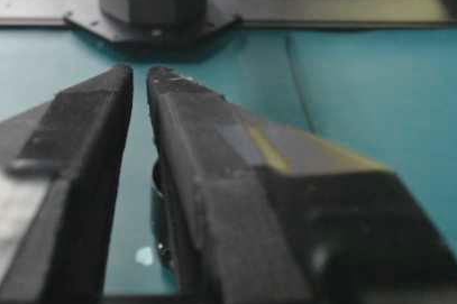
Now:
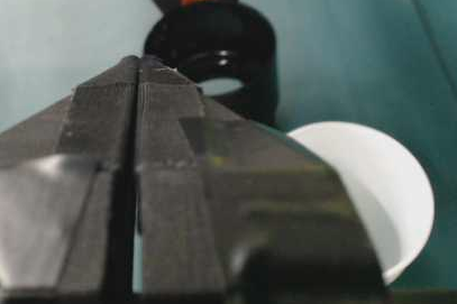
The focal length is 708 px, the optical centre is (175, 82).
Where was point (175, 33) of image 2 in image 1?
hidden
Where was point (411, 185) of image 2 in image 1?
out of view
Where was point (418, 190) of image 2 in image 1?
out of view
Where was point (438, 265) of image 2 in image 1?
out of view
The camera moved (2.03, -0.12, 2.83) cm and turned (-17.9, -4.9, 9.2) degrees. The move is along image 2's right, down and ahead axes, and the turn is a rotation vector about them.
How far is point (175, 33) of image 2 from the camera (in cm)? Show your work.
In image 1: hidden, so can't triangulate
Depth ~ 39.9 cm
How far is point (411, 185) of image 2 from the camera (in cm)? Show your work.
In image 1: out of view, so can't triangulate
Depth ~ 30.7 cm
